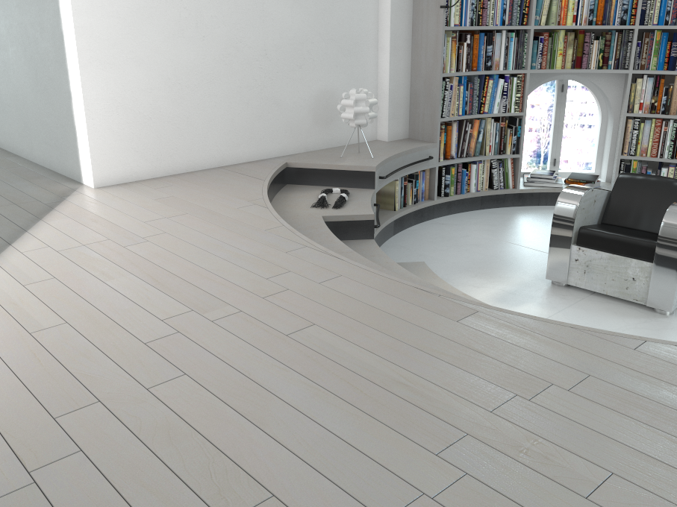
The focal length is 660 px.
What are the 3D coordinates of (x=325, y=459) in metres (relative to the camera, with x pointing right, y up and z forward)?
(-0.03, -0.52, 1.66)

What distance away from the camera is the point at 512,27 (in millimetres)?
5786

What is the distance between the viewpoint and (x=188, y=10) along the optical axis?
4412 millimetres

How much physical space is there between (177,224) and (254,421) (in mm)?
1922

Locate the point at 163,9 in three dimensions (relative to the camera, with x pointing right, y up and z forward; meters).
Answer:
(-1.14, 1.59, 4.29)

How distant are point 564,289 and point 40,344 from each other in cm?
336

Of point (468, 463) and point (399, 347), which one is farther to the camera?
point (399, 347)

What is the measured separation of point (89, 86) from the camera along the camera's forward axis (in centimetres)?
410

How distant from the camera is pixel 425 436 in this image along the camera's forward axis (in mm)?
1753

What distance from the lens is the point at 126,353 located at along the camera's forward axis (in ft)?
7.16

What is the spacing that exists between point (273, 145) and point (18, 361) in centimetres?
330

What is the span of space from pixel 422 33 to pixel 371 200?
5.94 ft

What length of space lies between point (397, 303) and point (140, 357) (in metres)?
0.97

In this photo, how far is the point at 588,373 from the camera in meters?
2.06

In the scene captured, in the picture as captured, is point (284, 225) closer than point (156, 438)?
No

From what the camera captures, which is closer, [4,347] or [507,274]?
[4,347]

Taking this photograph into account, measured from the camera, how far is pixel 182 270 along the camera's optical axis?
2899 millimetres

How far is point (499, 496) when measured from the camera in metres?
1.54

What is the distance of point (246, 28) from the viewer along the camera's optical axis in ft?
15.6

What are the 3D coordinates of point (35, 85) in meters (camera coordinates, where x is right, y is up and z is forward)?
(-2.14, 1.19, 4.65)

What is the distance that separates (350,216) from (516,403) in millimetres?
2537

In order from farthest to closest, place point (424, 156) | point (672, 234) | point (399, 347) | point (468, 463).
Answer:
point (424, 156), point (672, 234), point (399, 347), point (468, 463)

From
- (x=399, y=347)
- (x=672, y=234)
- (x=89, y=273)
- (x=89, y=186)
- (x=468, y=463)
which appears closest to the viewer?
(x=468, y=463)
